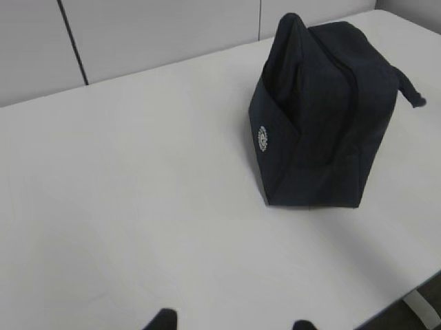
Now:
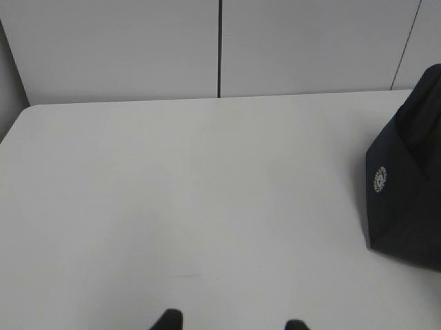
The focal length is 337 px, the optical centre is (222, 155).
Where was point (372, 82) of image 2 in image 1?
[241, 35]
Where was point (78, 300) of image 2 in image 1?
out of view
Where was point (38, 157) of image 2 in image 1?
out of view
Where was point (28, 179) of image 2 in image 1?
out of view
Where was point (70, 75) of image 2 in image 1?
out of view
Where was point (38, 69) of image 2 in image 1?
out of view
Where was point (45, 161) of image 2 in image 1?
out of view
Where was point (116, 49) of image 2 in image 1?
out of view
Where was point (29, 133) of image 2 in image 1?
out of view
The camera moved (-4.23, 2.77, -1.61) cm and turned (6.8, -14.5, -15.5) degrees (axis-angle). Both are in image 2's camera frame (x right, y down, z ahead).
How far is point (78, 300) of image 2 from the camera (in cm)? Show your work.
Same point in image 1: out of view, so can't triangulate
Estimated depth ≈ 35.8 cm
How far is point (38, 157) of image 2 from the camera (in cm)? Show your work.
Same point in image 1: out of view, so can't triangulate
Estimated depth ≈ 50.9 cm
